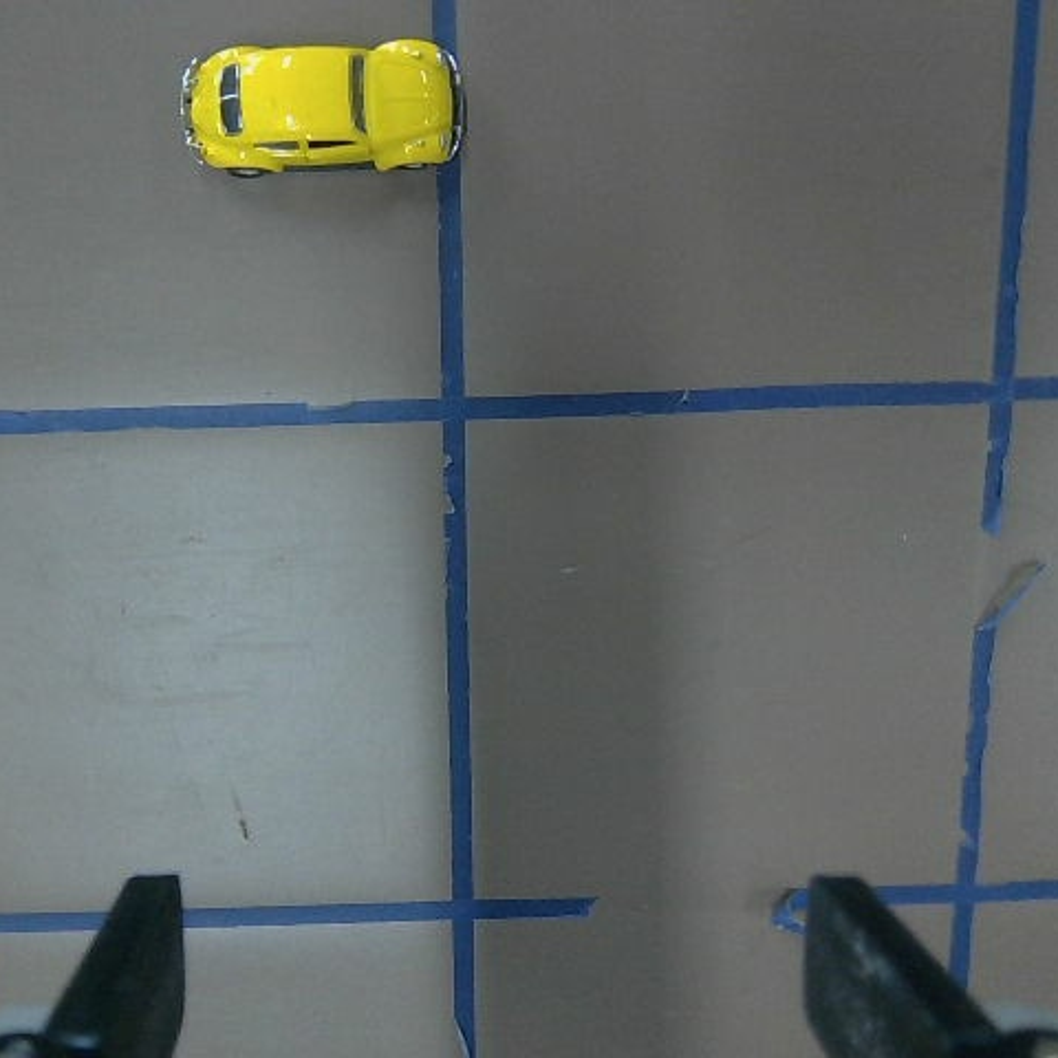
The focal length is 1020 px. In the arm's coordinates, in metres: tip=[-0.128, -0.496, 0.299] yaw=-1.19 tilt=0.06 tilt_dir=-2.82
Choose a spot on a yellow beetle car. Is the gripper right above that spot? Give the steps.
Yellow beetle car: at (316, 104)
Where the gripper would land: (437, 547)
Error right in the image ≈ -0.048 m
Error up in the image ≈ 0.184 m
Image right, in the arm's axes = (cos(yaw), sin(yaw)) = (cos(-1.19), sin(-1.19)) = (0.372, -0.928)
Image up, in the arm's axes = (-sin(yaw), cos(yaw)) = (0.928, 0.372)
Move = error right × image right + error up × image up = -0.048 × (0.372, -0.928) + 0.184 × (0.928, 0.372) = (0.153, 0.113) m
New position = tip + move = (-0.128, -0.496) + (0.153, 0.113) = (0.025, -0.383) m
Length of the move = √(0.153² + 0.113²) = 0.190 m
Lined up (within 0.02 m)? 0.190 ≥ 0.02, so no
